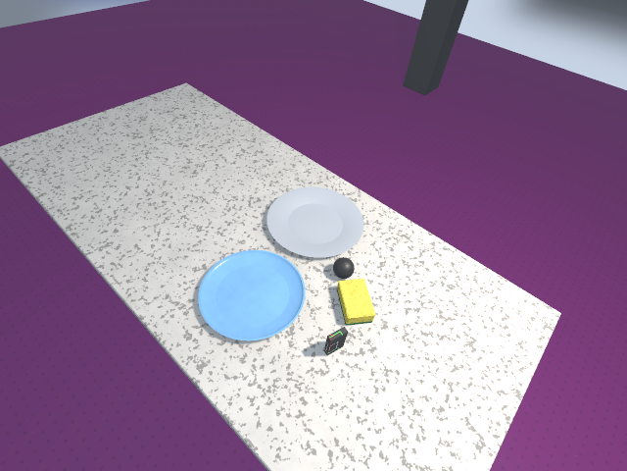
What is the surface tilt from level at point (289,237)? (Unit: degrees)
15°.
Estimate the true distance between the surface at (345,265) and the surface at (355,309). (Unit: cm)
9.7 centimeters.
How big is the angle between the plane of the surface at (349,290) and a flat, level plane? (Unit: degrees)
0°.
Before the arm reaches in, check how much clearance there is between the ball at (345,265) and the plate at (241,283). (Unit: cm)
6.8 centimeters.
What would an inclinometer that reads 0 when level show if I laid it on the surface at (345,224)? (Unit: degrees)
15°.
